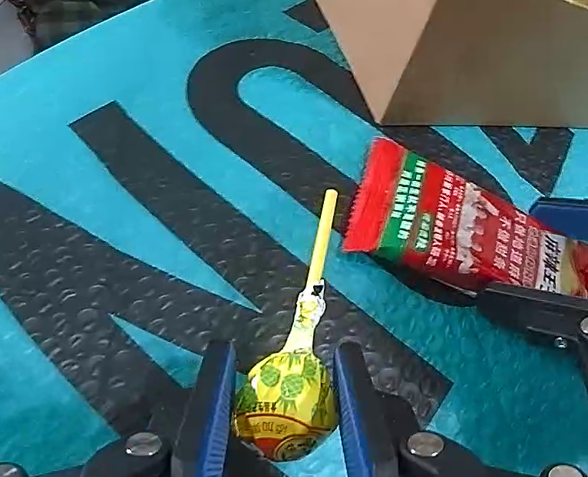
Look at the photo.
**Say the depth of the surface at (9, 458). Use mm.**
105

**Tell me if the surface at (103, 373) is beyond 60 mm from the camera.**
yes

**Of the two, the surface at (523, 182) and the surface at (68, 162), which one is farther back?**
surface at (523, 182)

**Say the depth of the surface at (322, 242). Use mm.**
147

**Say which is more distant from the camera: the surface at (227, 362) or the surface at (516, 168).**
surface at (516, 168)

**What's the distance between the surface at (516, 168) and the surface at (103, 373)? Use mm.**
202

